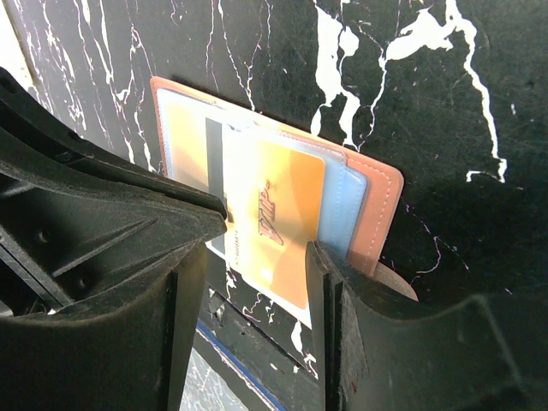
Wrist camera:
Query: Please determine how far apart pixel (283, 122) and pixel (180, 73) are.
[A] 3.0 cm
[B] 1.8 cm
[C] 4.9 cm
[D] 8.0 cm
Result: [D] 8.0 cm
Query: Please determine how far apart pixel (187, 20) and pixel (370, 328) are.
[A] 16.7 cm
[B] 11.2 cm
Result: [A] 16.7 cm
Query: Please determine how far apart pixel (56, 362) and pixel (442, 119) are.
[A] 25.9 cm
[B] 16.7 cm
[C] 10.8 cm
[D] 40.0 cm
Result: [C] 10.8 cm
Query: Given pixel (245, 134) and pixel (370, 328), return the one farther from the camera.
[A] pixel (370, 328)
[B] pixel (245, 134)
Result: [B] pixel (245, 134)
